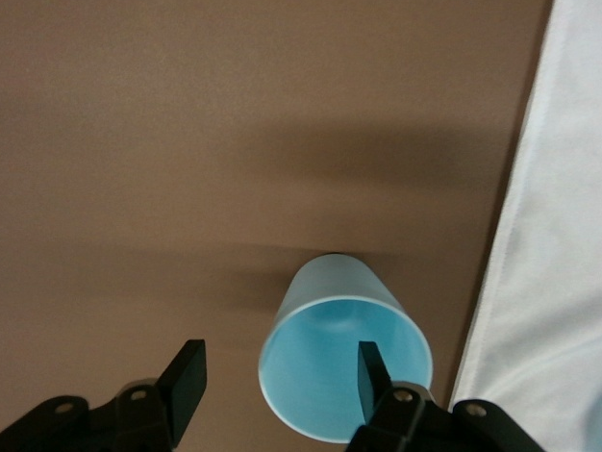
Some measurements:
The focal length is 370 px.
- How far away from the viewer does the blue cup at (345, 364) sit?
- 8.8 inches
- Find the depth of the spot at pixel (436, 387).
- 10.3 inches
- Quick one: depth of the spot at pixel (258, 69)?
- 8.3 inches
